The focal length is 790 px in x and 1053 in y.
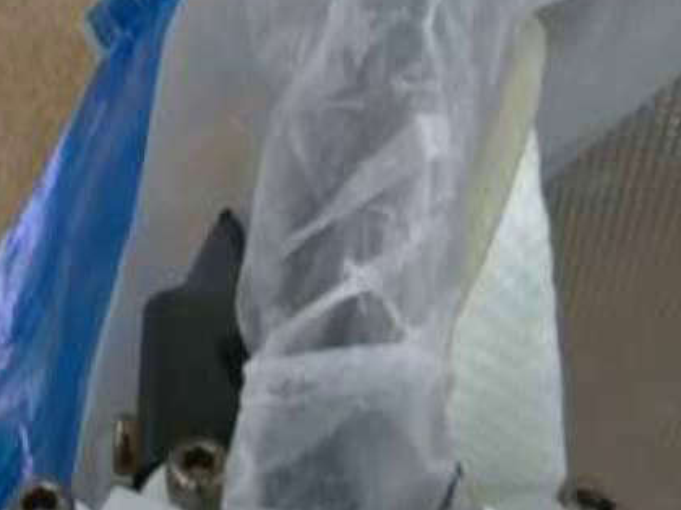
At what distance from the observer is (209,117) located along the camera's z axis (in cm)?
14.3

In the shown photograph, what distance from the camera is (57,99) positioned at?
0.549m

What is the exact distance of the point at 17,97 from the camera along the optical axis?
0.534 metres

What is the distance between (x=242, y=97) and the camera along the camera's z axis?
0.449 feet
